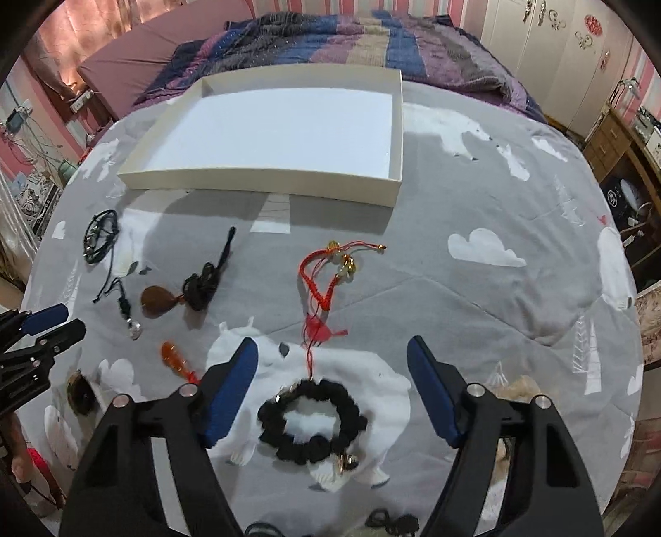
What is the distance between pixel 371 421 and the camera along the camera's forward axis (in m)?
0.147

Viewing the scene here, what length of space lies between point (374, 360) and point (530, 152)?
1.115ft

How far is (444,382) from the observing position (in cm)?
7.8

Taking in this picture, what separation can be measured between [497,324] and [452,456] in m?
0.108

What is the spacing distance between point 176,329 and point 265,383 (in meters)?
0.088

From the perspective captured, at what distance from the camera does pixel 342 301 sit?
0.595ft

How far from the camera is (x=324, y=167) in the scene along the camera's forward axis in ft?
0.762

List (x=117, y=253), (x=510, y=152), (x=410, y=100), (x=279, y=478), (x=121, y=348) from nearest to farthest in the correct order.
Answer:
(x=279, y=478) < (x=121, y=348) < (x=117, y=253) < (x=510, y=152) < (x=410, y=100)

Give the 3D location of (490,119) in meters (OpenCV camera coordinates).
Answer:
(0.233, -0.222, 0.268)

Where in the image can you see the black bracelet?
(312,421)

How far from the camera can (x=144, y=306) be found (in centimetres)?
17.9

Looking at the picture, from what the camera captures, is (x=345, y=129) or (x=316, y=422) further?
(x=345, y=129)

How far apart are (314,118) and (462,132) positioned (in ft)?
0.603

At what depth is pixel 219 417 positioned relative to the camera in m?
0.069

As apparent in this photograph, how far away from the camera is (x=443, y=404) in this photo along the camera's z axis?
7.1 centimetres

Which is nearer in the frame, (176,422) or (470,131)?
(176,422)

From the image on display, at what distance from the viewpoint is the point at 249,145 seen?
25.3cm

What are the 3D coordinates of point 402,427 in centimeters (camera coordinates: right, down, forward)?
(4.8, 10.6, 14.4)
